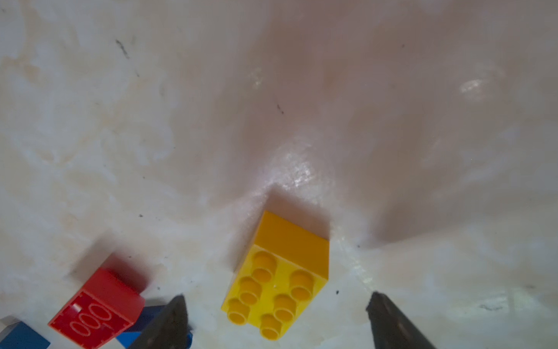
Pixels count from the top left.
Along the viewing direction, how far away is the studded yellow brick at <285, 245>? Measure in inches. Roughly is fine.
4
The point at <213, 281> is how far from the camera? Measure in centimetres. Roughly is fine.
15
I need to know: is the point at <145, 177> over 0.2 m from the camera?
no
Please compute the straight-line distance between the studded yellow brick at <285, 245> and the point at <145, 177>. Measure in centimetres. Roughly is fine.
7
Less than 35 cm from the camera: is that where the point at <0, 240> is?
yes
